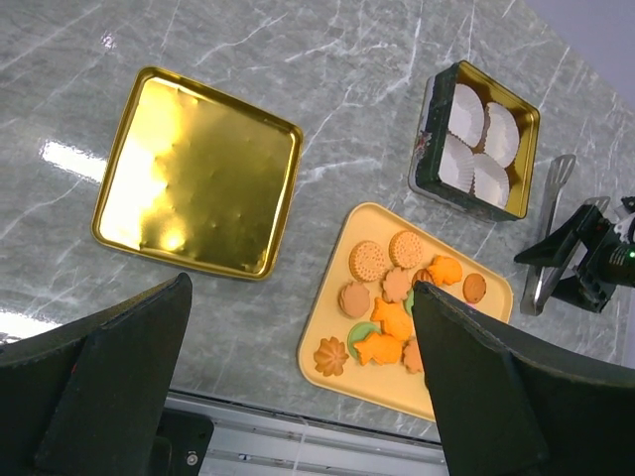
### teleop here, will the tray at column 199, row 178 fit between the pads at 400 mm open? Format: JSON
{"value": true}

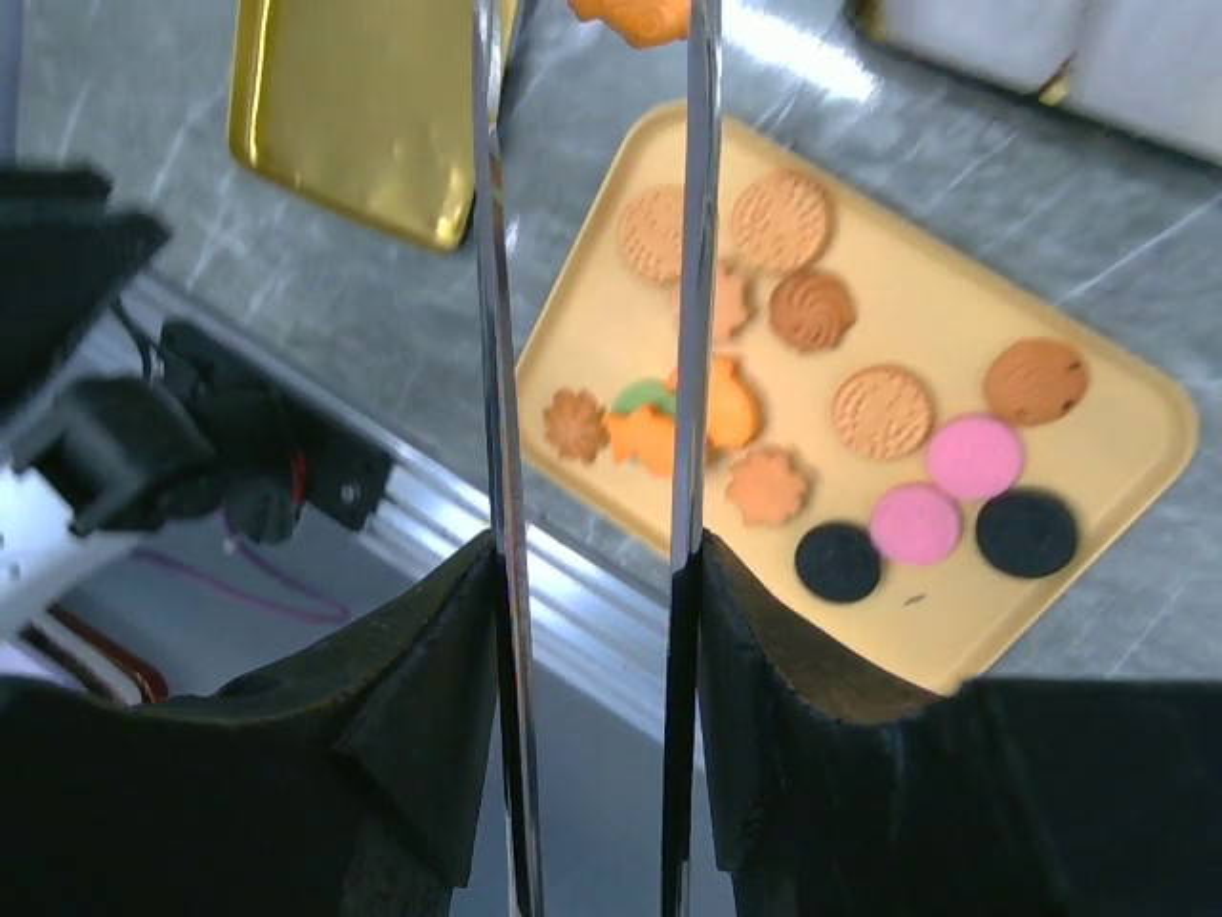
### teleop here, will the orange cookie at column 881, row 405 fit between the pads at 30 mm open? Format: JSON
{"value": false}

